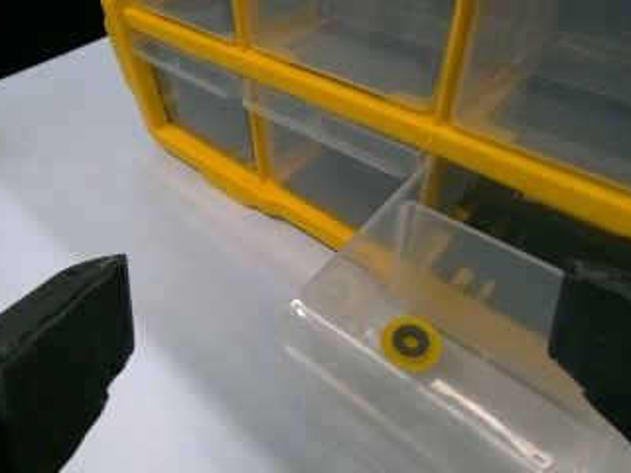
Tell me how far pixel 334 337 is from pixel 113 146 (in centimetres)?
33.5

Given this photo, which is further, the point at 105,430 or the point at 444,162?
the point at 105,430

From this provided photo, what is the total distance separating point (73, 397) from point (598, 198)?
0.171 metres

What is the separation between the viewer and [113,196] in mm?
340

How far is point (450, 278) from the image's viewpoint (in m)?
0.198

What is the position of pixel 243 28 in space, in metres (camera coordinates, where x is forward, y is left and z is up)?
(0.230, 0.039, 0.113)

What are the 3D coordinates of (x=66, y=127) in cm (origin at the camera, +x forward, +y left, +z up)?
(41.4, 24.8, 10.9)

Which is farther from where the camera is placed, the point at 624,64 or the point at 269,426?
the point at 269,426

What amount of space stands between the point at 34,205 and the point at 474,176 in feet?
1.084

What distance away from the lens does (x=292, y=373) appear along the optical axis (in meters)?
0.236

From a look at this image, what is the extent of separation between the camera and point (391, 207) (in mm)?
179

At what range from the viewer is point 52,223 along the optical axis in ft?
1.055

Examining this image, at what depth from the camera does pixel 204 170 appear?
337 mm

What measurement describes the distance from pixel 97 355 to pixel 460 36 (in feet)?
0.512

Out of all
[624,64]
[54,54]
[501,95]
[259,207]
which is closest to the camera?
[624,64]

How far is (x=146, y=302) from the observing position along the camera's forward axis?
270mm

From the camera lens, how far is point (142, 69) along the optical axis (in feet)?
1.066

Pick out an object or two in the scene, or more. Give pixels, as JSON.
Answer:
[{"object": "clear drawer", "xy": [452, 326]}]
